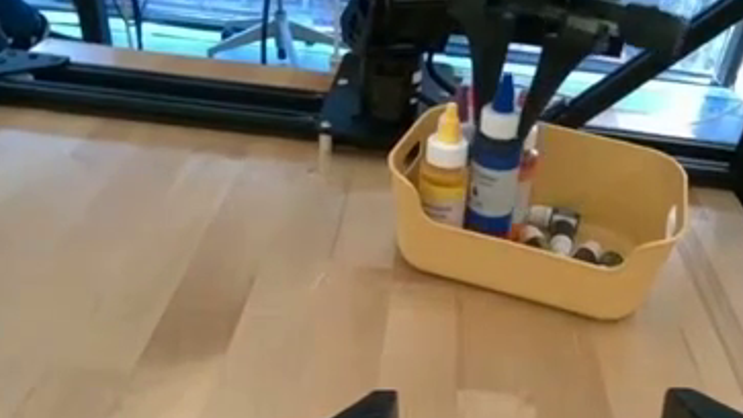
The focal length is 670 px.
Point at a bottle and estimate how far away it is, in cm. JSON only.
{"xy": [443, 171], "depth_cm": 44.4}
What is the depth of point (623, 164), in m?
0.522
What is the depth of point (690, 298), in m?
0.513
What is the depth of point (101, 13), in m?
1.943
